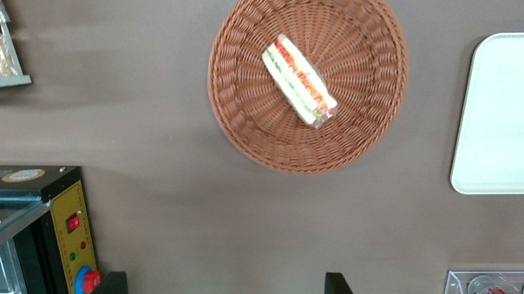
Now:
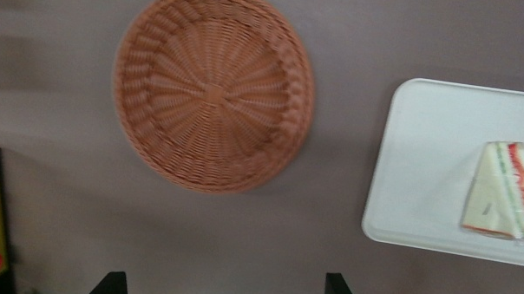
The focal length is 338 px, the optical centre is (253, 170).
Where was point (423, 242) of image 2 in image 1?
[508, 188]
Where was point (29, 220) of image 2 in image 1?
[116, 234]
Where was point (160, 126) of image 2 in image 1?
[250, 117]
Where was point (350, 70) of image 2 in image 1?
[430, 36]
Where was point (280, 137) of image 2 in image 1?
[372, 110]
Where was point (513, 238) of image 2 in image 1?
out of view
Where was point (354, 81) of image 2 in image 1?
[435, 46]
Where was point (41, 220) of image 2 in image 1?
[128, 232]
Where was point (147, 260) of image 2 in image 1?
[241, 253]
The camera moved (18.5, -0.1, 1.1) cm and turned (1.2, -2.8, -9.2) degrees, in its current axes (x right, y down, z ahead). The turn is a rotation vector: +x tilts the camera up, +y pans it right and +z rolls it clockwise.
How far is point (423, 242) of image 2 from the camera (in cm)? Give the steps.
Same point in image 1: (508, 188)
Lens distortion: small
With the camera's turn undone = (508, 188) rotated by (-1.2, 2.8, 9.2) degrees = (528, 240)
Shift in x = 528 - 423 = 105 px
Pixels from centre = 528 - 253 = 275 px
Depth = (focal length · move right - pixels from centre · move ahead) / shift = (338 · 18.5 - 275 · 1.1) / 105 = (6253 - 302.5) / 105 = 5950.5 / 105 = 56.7 cm
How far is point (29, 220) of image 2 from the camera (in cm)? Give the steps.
Same point in image 1: (116, 234)
Lens distortion: small
With the camera's turn undone = (116, 234) rotated by (-1.2, 2.8, 9.2) degrees = (126, 219)
Shift in x = 126 - 29 = 97 px
Pixels from centre = 126 - 253 = -127 px
Depth = (focal length · move right - pixels from centre · move ahead) / shift = (338 · 18.5 - (-127) · 1.1) / 97 = (6253 - (-139.7)) / 97 = 6392.7 / 97 = 65.9 cm
